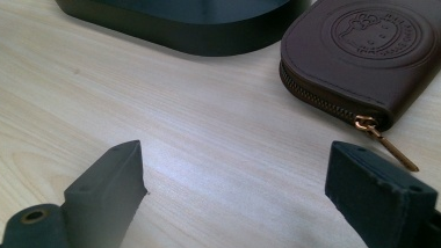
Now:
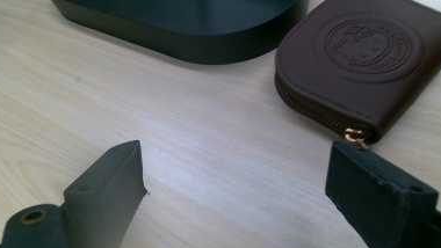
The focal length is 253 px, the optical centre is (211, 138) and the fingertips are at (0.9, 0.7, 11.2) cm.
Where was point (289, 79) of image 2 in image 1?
[296, 66]
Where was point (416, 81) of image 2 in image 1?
[428, 66]
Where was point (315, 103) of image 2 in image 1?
[323, 90]
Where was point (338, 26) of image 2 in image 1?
[344, 14]
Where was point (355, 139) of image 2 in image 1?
[365, 126]
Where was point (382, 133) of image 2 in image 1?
[394, 120]
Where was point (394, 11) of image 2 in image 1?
[401, 0]
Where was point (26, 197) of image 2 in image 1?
[19, 190]
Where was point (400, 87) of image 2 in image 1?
[412, 72]
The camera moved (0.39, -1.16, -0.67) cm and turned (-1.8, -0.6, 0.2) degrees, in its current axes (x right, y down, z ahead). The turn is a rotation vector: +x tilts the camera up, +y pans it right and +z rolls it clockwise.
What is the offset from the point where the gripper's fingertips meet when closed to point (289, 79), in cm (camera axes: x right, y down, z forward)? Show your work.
Same point in image 1: (296, 66)
Lens distortion: small
Without the rotation = (296, 66) rotated by (1.8, 0.6, -0.2) degrees = (300, 57)
Disparity in y = 57 - 79 = -22 px
Pixels from centre = 57 - 138 = -81 px
Depth = (focal length × move down - pixels from centre × move ahead) / disparity = (253 × (-1.16) - (-81) × (-0.67)) / (-22) = (-293.48 - 54.27) / (-22) = -347.75 / (-22) = 15.8 cm
Right of the camera = (x - centre x) × depth / focal length = (289 - 211) × 15.8 / 253 = 4.9 cm
Down from the camera = (y - centre y) × depth / focal length = (79 - 138) × 15.8 / 253 = -3.7 cm
Offset = (right, down, depth) - fingertips = (4.9, -3.7, 15.8) - (0.9, 0.7, 11.2) = (4.0, -4.4, 4.6) cm
Between the fingers? no
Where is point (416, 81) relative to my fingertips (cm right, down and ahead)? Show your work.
Same point in image 1: (428, 66)
Lens distortion: small
Without the rotation = (428, 66) rotated by (1.8, 0.6, -0.2) degrees = (434, 56)
Disparity in y = 56 - 81 = -25 px
Pixels from centre = 56 - 138 = -82 px
Depth = (focal length × move down - pixels from centre × move ahead) / disparity = (253 × (-1.16) - (-82) × (-0.67)) / (-25) = (-293.48 - 54.94) / (-25) = -348.42 / (-25) = 13.9 cm
Right of the camera = (x - centre x) × depth / focal length = (416 - 211) × 13.9 / 253 = 11.3 cm
Down from the camera = (y - centre y) × depth / focal length = (81 - 138) × 13.9 / 253 = -3.1 cm
Offset = (right, down, depth) - fingertips = (11.3, -3.1, 13.9) - (0.9, 0.7, 11.2) = (10.4, -3.8, 2.7) cm
Between the fingers? no
